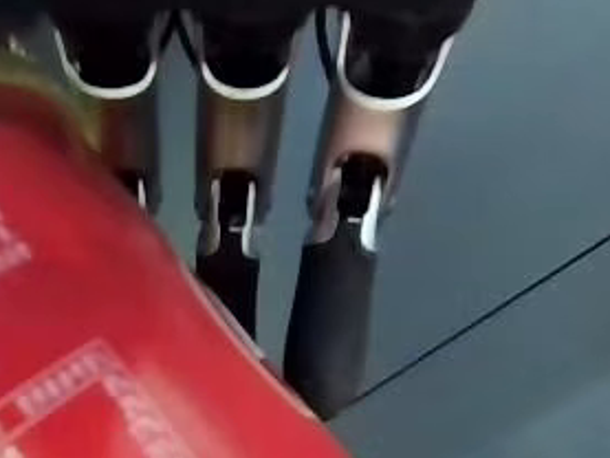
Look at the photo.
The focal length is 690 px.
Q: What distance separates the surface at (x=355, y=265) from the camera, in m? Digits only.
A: 0.126
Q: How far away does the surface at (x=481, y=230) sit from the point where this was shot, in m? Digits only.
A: 0.288
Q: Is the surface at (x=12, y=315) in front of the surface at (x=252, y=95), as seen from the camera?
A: Yes.
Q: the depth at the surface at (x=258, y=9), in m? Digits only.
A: 0.079
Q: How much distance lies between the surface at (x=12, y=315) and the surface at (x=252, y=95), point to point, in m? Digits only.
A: 0.064
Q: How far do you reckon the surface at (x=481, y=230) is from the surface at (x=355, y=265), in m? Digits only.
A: 0.172
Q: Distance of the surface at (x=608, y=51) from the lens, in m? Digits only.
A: 0.285
